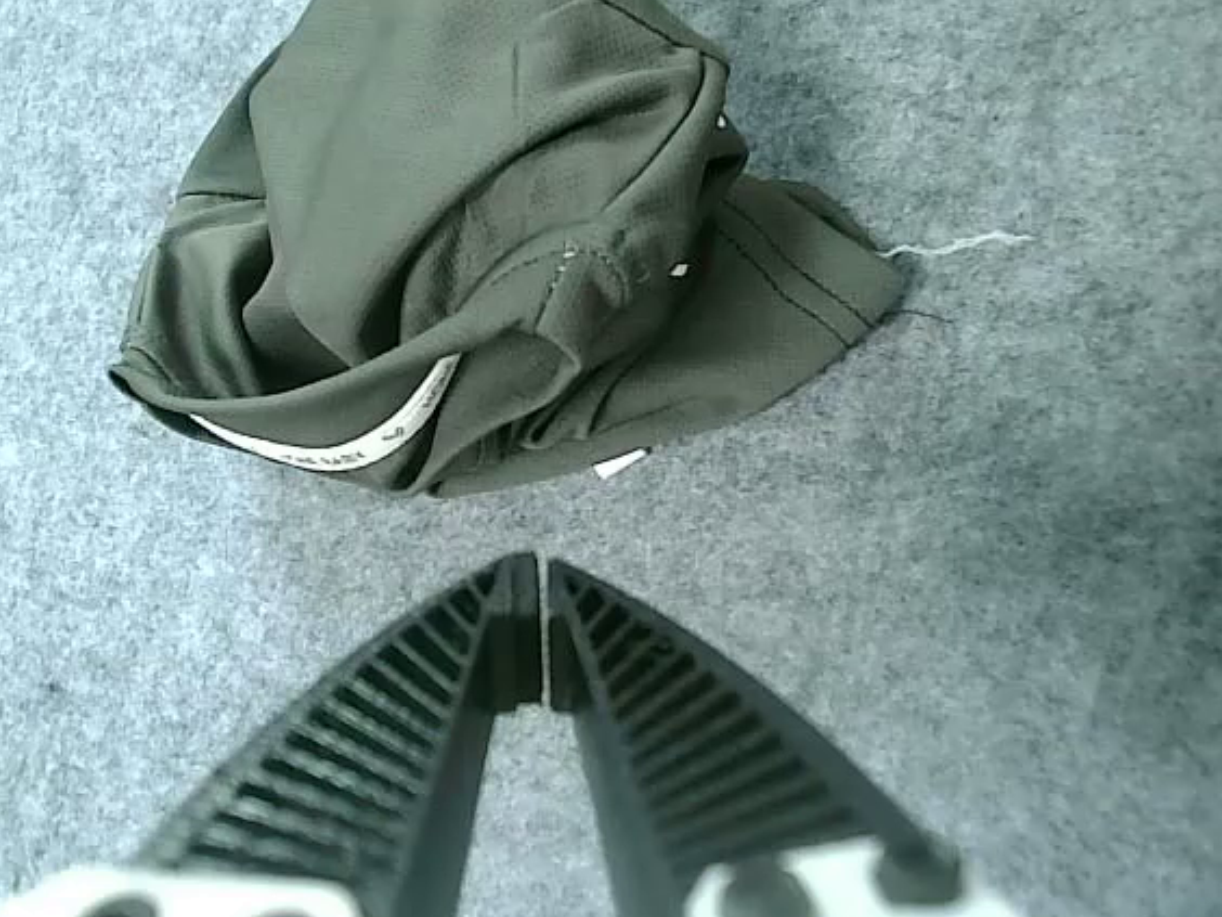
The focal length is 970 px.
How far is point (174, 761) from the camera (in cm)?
27.6
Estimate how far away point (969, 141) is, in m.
0.22
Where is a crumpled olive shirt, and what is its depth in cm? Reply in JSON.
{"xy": [471, 217], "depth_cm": 18.5}
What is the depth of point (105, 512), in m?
0.30
